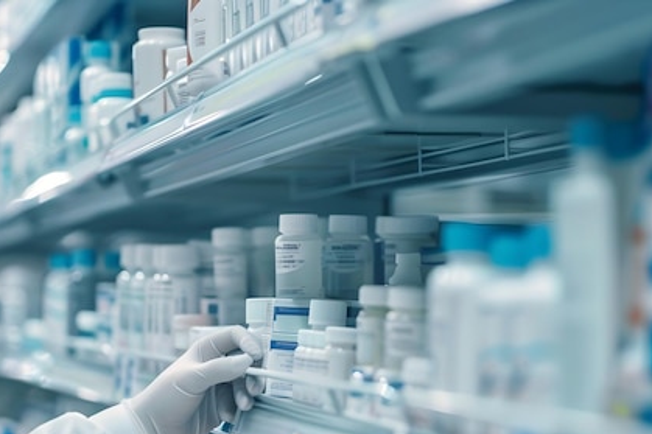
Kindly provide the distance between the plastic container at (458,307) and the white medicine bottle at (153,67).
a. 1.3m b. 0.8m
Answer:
b. 0.8m
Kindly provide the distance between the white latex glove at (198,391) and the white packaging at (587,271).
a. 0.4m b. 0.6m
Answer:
b. 0.6m
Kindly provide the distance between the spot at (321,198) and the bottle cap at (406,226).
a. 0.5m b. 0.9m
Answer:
a. 0.5m
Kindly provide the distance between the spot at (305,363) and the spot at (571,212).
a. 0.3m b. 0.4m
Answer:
b. 0.4m
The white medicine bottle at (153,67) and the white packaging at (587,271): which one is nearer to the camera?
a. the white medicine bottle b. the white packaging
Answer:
b. the white packaging
